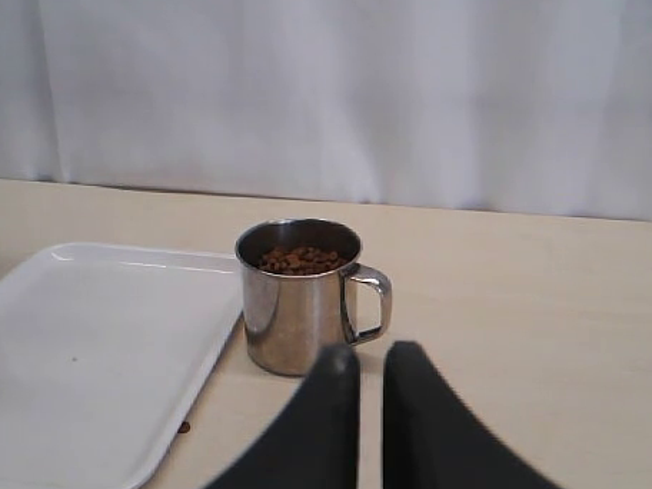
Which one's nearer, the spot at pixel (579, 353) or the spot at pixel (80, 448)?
The spot at pixel (80, 448), by the look of it.
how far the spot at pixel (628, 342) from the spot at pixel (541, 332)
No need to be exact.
Around 6 centimetres, point to point.
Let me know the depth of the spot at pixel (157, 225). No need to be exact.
Depth: 69 centimetres.
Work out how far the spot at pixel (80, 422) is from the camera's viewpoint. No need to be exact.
44 centimetres from the camera.
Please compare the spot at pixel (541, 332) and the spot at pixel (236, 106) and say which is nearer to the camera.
The closer one is the spot at pixel (541, 332).
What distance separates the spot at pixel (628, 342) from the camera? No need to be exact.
I'd say 51 centimetres.
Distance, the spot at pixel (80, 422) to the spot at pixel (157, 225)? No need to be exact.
That's roughly 28 centimetres.
